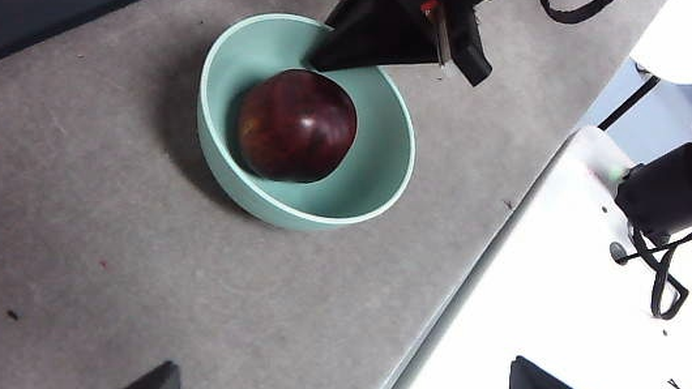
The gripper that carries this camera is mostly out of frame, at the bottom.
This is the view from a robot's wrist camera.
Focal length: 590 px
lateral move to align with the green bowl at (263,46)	Left 5 cm
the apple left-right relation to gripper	Left
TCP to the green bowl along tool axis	24 cm
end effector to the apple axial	19 cm
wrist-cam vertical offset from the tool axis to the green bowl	Up 5 cm
